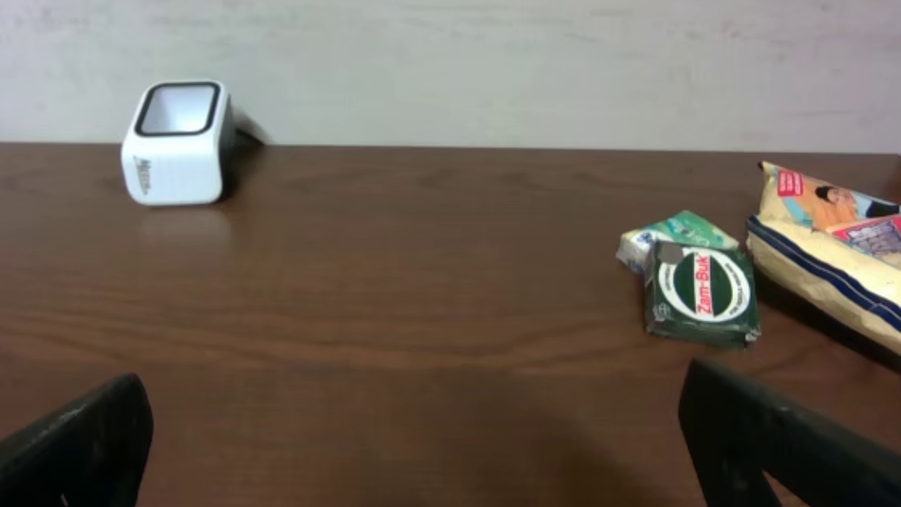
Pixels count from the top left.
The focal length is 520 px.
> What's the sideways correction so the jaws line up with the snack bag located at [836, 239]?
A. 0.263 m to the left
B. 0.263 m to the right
B. 0.263 m to the right
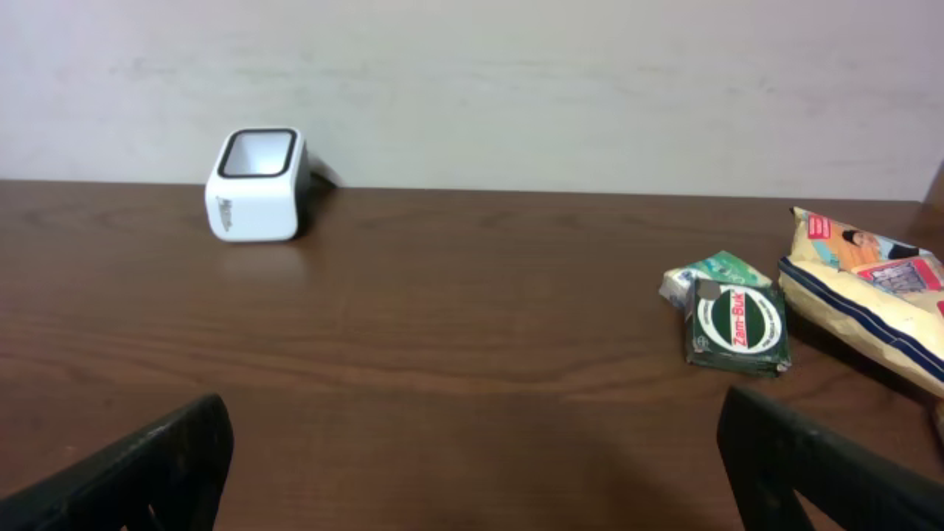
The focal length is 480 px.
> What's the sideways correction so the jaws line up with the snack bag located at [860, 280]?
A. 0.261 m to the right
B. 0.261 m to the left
A. 0.261 m to the right
